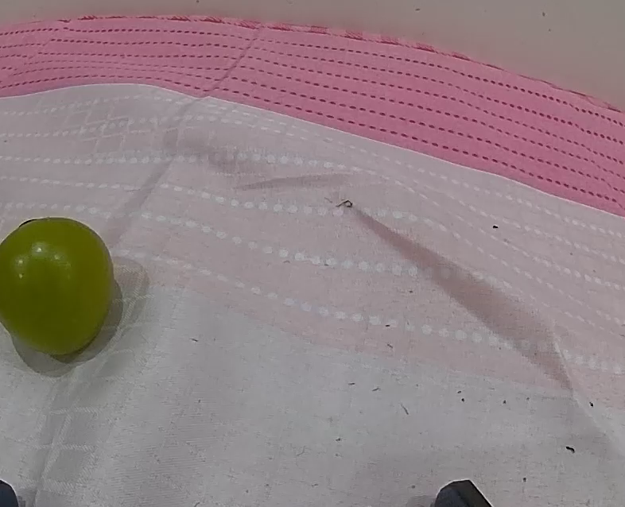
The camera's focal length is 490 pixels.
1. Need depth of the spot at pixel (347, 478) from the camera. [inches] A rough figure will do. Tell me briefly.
About 4 in.
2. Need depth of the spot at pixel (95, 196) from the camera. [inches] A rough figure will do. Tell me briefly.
About 7 in.
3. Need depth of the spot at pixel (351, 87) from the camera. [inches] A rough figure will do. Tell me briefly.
About 11 in.
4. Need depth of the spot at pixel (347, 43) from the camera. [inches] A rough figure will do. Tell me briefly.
About 13 in.
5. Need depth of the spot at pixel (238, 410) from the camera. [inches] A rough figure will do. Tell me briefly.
About 5 in.
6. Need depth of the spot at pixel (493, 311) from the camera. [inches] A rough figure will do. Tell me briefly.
About 6 in.
